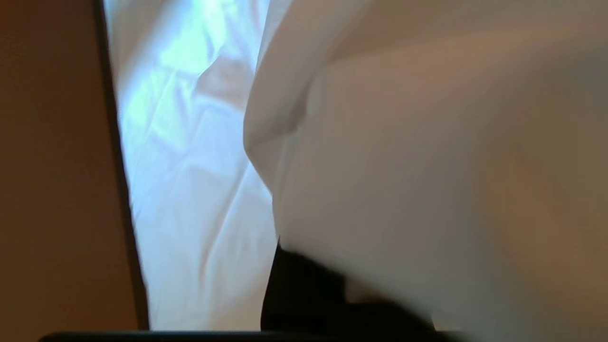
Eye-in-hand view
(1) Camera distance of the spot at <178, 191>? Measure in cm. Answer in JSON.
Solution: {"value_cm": 44.1}
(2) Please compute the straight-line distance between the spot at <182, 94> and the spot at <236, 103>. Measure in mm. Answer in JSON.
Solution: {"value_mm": 118}
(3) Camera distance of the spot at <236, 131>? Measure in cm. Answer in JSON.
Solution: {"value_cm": 39.8}
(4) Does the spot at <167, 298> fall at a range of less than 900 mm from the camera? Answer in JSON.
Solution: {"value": true}
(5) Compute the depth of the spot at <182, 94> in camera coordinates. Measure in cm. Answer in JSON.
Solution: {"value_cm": 46.7}
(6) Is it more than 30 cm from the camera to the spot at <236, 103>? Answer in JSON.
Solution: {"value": true}
